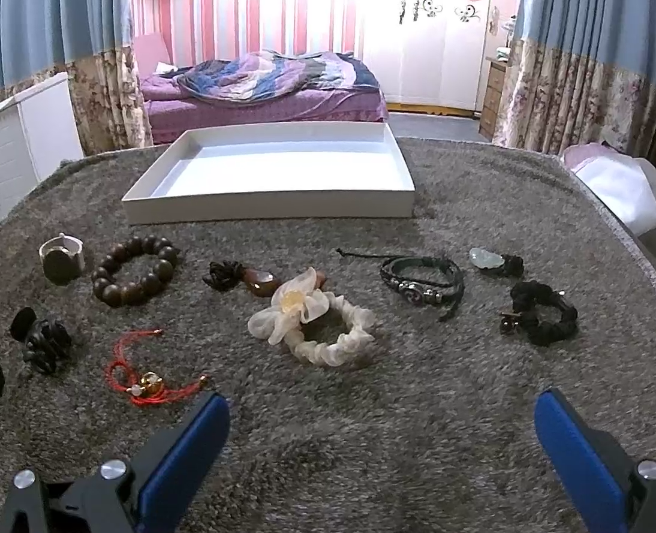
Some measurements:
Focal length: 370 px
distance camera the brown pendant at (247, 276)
About 12.2 inches
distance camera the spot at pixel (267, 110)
About 84.6 inches
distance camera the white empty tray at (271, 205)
About 14.9 inches
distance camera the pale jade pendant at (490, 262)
About 12.6 inches
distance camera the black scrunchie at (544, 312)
About 10.7 inches
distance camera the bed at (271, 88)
About 84.5 inches
